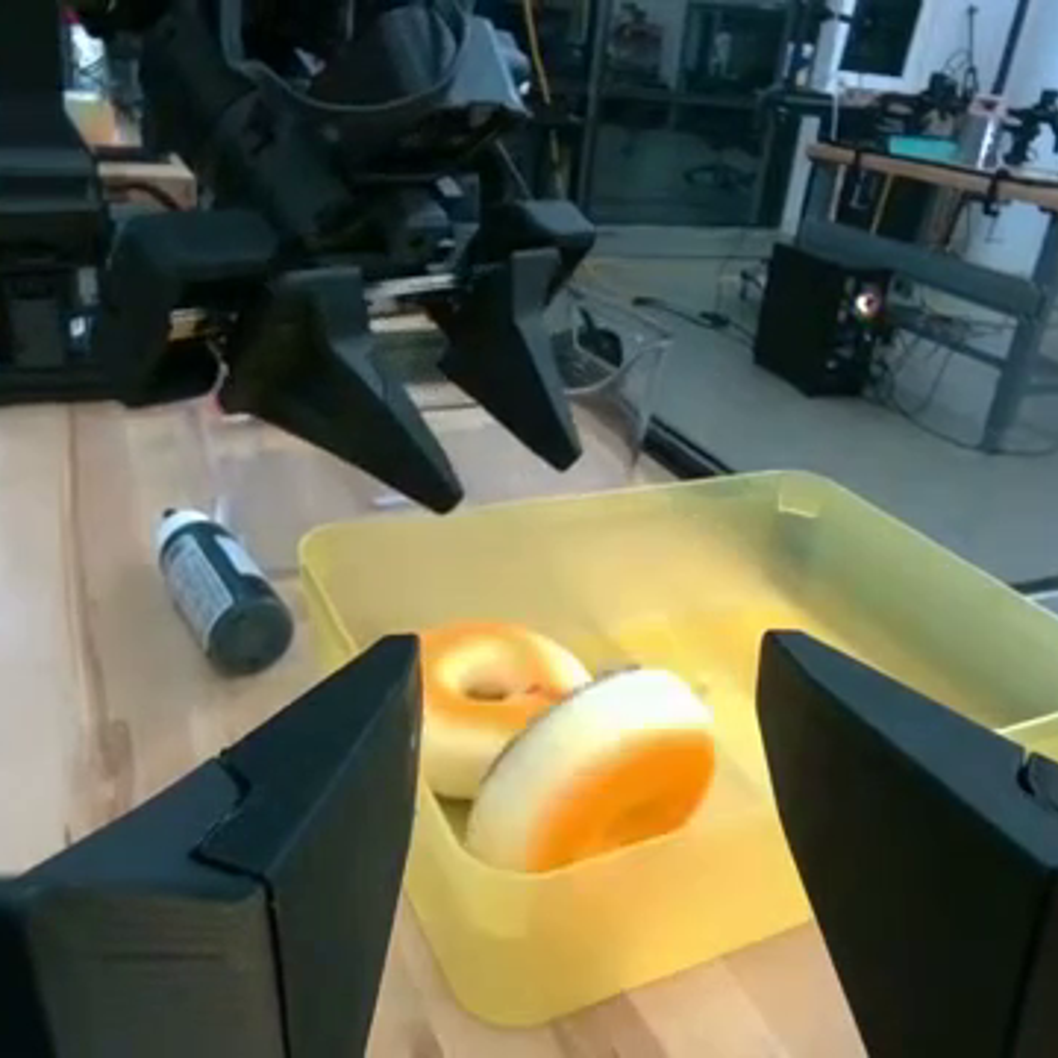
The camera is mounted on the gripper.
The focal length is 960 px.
Query: Give three numbers, x, y, z, in cm: the position of the donut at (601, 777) relative to the camera, with axes x right, y down, z forward.
Result: 2.1, 6.7, 25.3
Query: From the gripper camera's point of view, where exactly is the small dark bottle? Please answer with x, y, z in cm using the axes x right, y down, z forward.
Result: -11.6, 3.2, 37.5
